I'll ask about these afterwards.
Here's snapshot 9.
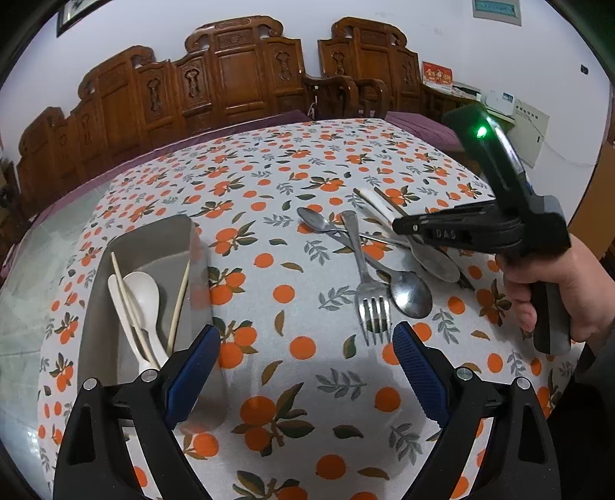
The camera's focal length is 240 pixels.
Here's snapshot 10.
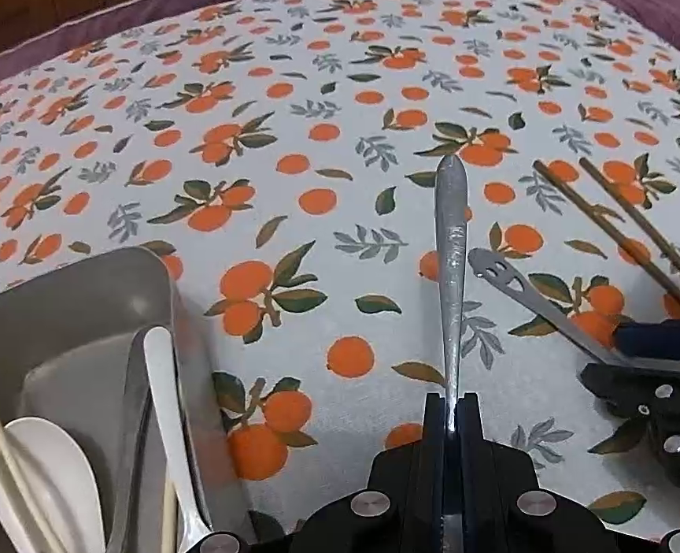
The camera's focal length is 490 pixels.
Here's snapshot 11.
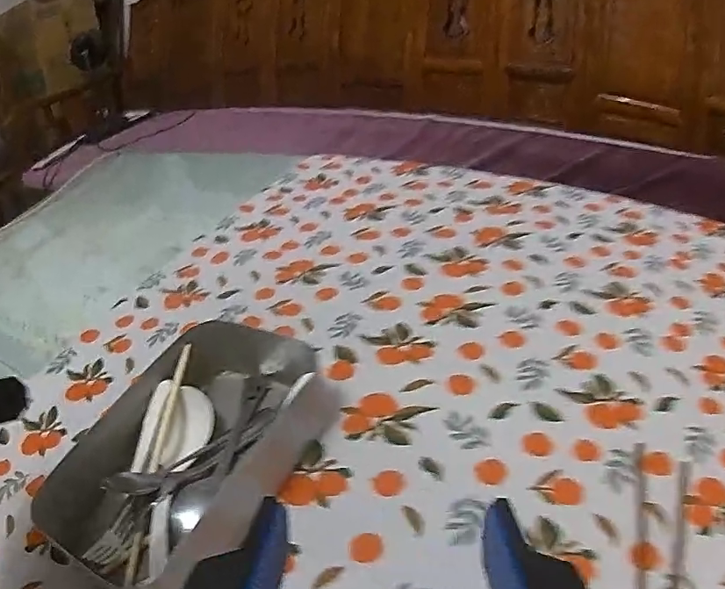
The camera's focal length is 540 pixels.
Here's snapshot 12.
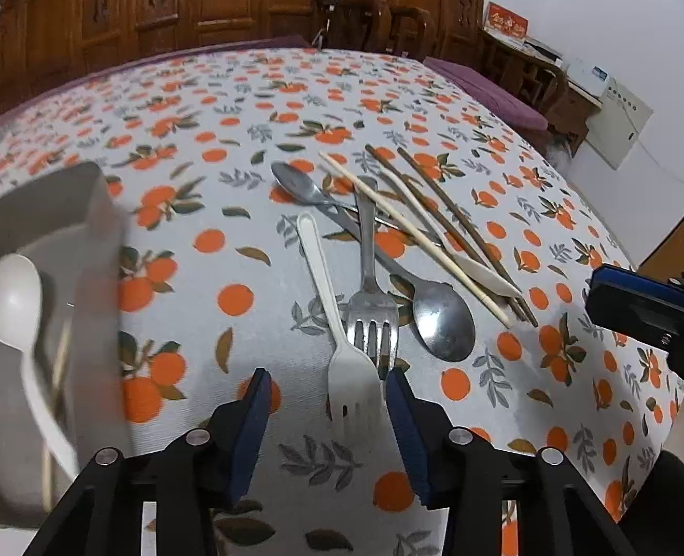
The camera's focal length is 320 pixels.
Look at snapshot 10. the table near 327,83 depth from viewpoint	0.362 m
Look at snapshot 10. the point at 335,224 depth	0.266 m
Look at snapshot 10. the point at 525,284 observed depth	0.229 m
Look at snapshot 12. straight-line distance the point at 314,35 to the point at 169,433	1.263 m
